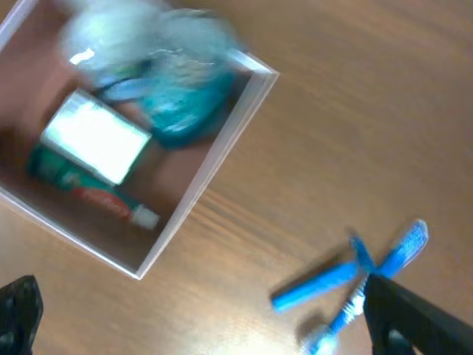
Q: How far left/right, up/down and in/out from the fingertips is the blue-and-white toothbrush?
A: 13 cm right, 22 cm down and 16 cm forward
